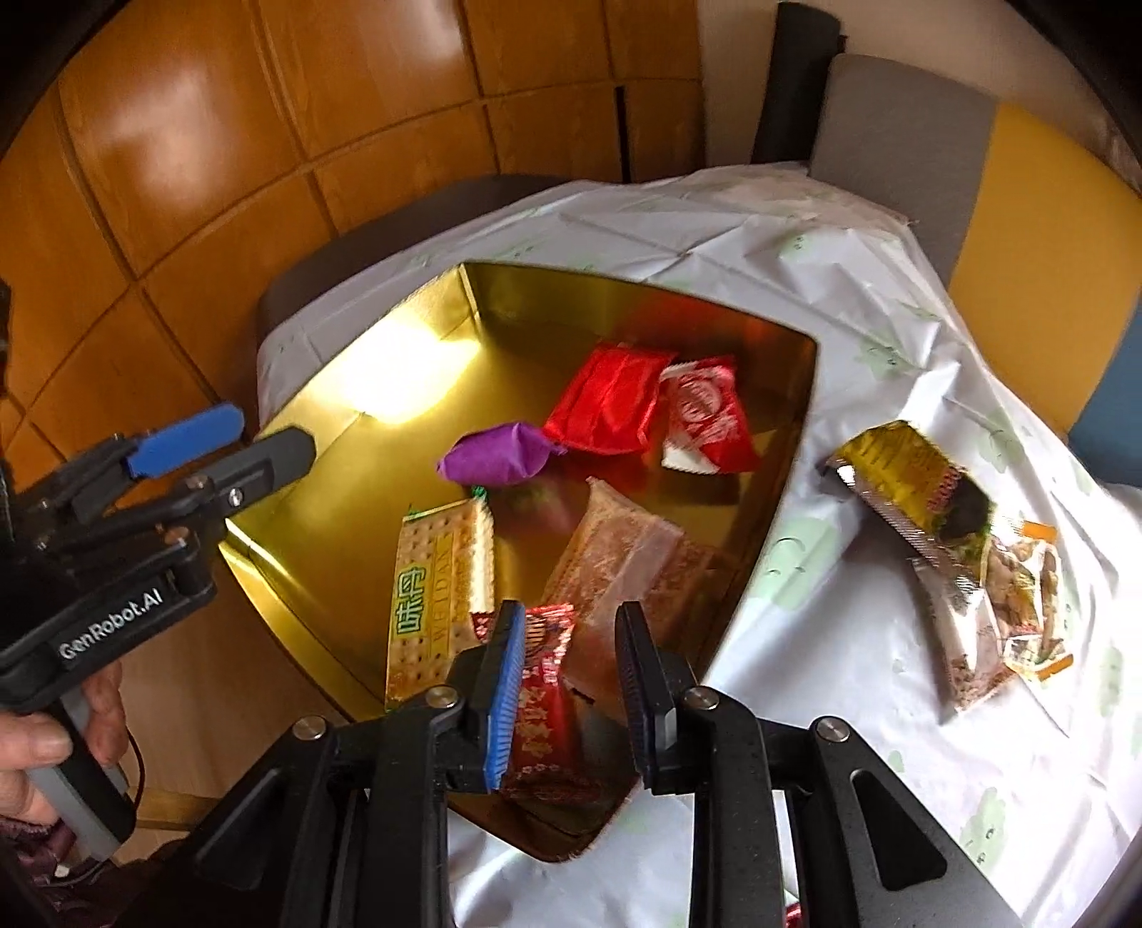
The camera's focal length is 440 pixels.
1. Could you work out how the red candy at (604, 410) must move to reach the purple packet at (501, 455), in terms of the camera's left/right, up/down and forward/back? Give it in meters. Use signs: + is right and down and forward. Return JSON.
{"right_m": -0.049, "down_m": 0.029, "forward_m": -0.045}
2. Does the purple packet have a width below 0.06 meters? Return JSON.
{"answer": true}
